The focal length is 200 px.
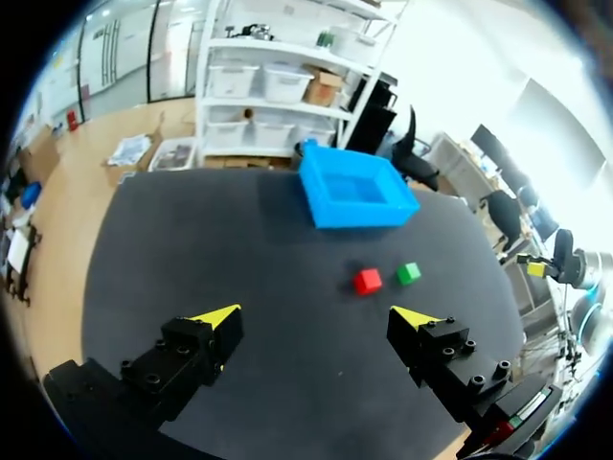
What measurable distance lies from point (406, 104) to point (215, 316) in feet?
8.119

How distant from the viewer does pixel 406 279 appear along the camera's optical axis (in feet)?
1.113

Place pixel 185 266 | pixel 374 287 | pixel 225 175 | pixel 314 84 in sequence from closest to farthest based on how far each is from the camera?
pixel 185 266
pixel 374 287
pixel 225 175
pixel 314 84

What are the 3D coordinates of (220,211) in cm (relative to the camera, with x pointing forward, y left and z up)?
(32.2, 16.4, 4.0)

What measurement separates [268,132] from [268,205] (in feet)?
3.865

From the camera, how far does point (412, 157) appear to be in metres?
1.428

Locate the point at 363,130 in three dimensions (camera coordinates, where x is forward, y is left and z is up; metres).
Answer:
(1.579, -0.425, 0.914)

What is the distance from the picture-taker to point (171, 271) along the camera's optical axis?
0.237 metres

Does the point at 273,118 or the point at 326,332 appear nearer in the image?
the point at 326,332

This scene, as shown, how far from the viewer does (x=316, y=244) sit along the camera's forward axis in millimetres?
344

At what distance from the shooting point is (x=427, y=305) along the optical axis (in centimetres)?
33.8

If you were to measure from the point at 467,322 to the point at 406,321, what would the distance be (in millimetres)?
450

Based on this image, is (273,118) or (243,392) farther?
(273,118)

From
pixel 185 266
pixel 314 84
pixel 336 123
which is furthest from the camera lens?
pixel 336 123

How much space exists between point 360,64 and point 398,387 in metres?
1.585

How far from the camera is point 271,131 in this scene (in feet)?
4.245

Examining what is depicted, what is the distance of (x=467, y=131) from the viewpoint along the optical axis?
6.847 ft

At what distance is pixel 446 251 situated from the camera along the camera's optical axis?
0.457m

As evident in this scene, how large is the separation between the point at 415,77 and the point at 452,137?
3.870ft

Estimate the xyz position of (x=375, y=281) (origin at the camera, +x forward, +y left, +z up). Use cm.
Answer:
(30.1, -9.5, -7.3)

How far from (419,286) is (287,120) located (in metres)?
1.483

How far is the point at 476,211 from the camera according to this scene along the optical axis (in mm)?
1379

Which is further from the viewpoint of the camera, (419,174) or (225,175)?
(419,174)
